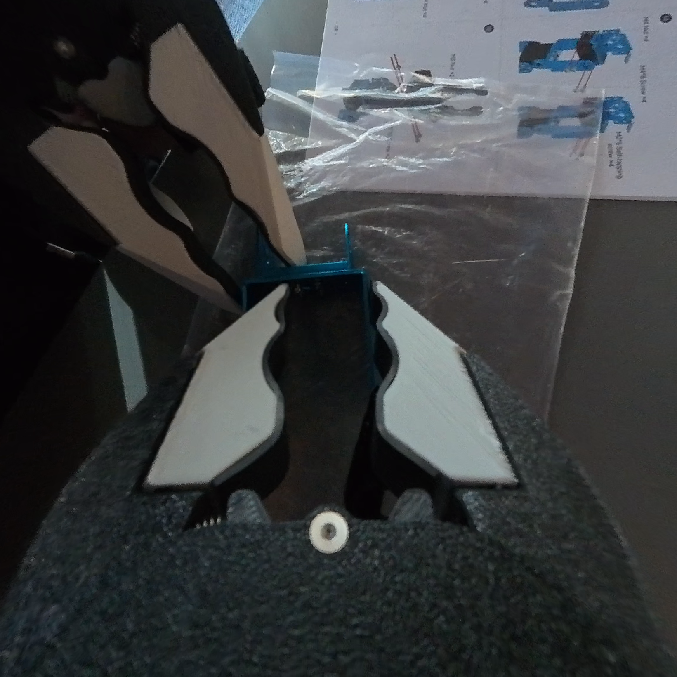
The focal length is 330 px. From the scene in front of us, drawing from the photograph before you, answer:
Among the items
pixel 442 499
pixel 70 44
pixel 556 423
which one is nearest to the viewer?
pixel 442 499

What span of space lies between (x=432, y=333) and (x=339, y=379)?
7.0 centimetres

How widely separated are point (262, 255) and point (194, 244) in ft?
0.098

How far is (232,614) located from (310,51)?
0.833 ft

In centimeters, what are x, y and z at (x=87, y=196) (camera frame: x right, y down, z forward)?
(-9.5, -5.4, 12.1)

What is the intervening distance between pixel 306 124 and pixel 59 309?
0.177 m

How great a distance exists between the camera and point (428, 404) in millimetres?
80

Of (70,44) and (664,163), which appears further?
(664,163)

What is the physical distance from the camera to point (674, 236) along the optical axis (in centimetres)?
15.2

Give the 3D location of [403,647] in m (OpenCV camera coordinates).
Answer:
(0.008, 0.038, 0.043)

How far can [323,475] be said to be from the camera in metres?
0.158

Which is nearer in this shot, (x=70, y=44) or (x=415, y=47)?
(x=70, y=44)

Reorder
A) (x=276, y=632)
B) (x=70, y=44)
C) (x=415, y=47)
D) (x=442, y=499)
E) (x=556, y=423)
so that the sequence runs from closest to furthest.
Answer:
(x=276, y=632)
(x=442, y=499)
(x=70, y=44)
(x=556, y=423)
(x=415, y=47)

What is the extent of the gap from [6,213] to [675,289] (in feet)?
1.036

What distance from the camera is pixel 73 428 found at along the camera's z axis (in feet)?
0.580

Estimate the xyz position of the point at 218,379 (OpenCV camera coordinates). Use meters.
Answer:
(-0.031, 0.010, 0.086)

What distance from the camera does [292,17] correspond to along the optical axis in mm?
194

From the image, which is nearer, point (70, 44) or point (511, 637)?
point (511, 637)

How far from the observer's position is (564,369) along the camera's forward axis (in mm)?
151

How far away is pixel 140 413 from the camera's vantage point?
0.076 m

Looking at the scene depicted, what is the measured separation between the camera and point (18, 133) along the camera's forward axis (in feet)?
0.355

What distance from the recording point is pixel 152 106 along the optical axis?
11.2cm

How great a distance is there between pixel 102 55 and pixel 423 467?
163 millimetres
